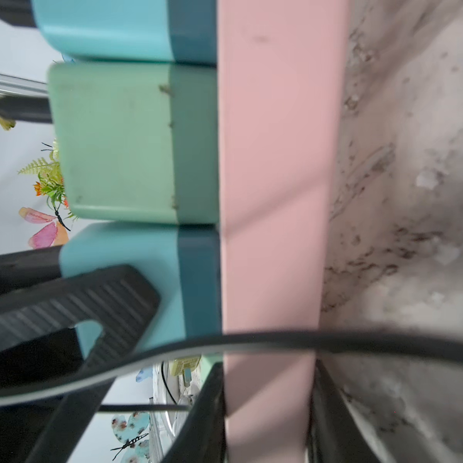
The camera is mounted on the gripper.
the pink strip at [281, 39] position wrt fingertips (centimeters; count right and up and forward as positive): 0.3, 9.7, 0.0
